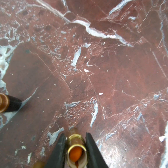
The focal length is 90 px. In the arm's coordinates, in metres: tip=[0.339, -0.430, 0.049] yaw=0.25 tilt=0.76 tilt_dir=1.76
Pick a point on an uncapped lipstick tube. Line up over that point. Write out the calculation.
Uncapped lipstick tube: at (75, 152)
Going straight down, the gripper lands at: (75, 136)
Error right in the picture ≈ -0.001 m
Error up in the picture ≈ -0.008 m
Picture right, in the arm's axes = (cos(yaw), sin(yaw)) = (cos(0.25), sin(0.25)) = (0.969, 0.247)
Picture up, in the arm's axes = (-sin(yaw), cos(yaw)) = (-0.247, 0.969)
Move = error right × picture right + error up × picture up = -0.001 × (0.969, 0.247) + (-0.008) × (-0.247, 0.969) = (0.001, -0.008) m
Target = tip + move = (0.339, -0.430) + (0.001, -0.008) = (0.340, -0.438) m
Distance to move = √(0.001² + (-0.008)²) = 0.008 m
Lined up before the move (within 0.02 m)? 0.008 < 0.02, so yes
